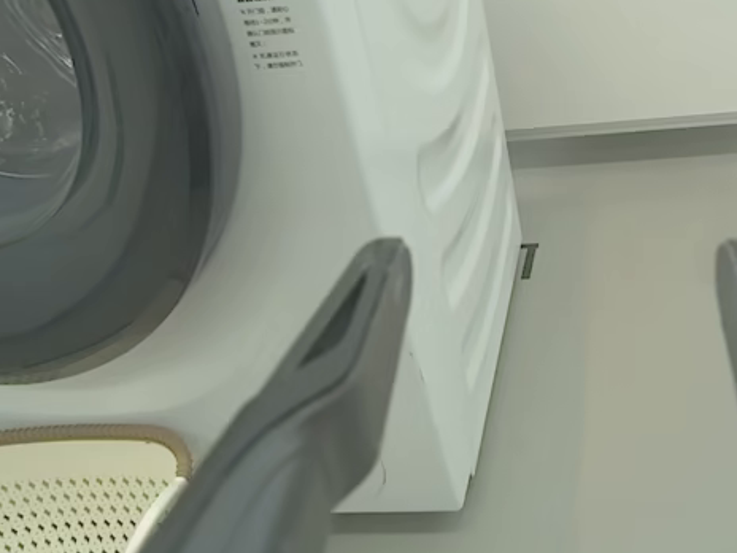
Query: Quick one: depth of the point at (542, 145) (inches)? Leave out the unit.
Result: 50.6
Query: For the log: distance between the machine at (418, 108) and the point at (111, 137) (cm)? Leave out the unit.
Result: 22.0
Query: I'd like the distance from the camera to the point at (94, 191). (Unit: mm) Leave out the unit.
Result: 521
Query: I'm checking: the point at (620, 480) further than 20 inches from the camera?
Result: Yes
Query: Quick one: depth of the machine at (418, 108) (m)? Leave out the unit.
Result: 0.603
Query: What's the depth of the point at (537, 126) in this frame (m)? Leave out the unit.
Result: 1.141
